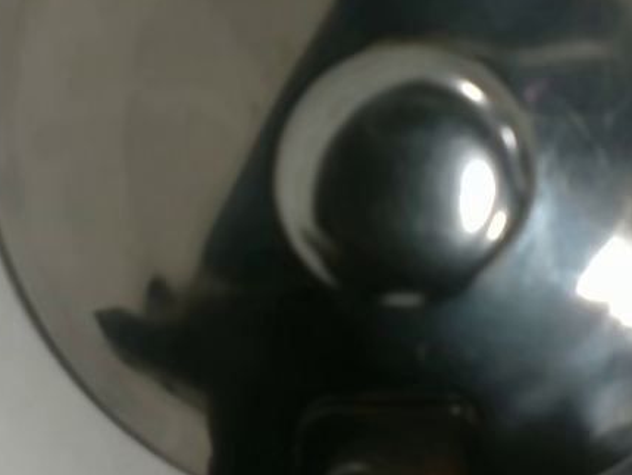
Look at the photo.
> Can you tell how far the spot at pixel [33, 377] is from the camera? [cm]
The camera is 21.8 cm from the spot at pixel [33, 377].
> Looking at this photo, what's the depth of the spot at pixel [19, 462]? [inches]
Estimated at 8.6 in.
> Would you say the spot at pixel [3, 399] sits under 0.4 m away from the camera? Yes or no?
Yes.
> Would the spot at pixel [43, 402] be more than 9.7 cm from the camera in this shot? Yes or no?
Yes.
